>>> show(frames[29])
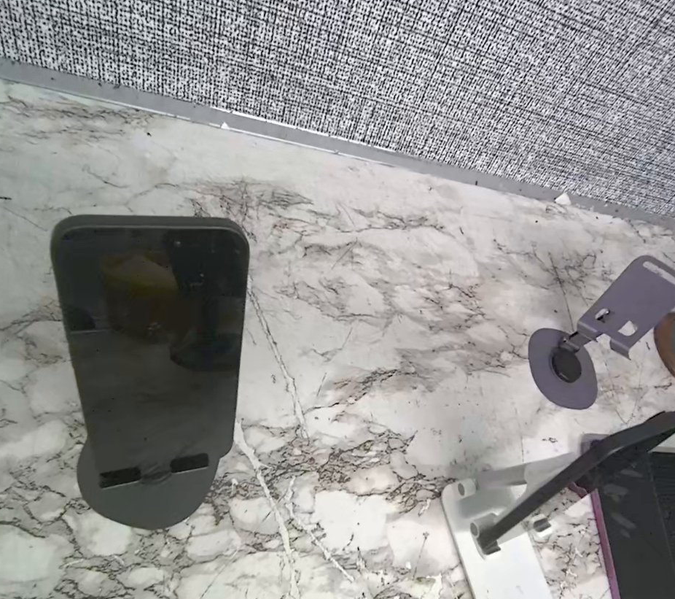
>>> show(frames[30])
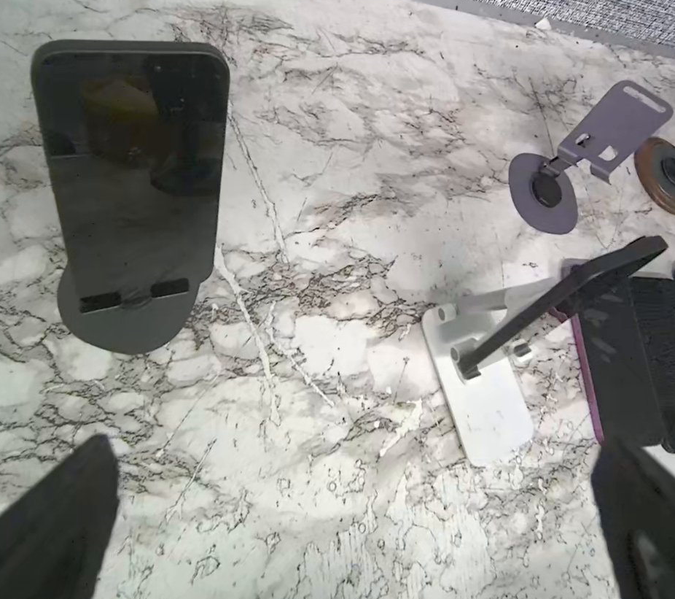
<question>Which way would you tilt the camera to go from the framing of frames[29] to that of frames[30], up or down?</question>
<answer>Down.</answer>
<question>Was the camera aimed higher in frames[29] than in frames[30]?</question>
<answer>Yes.</answer>
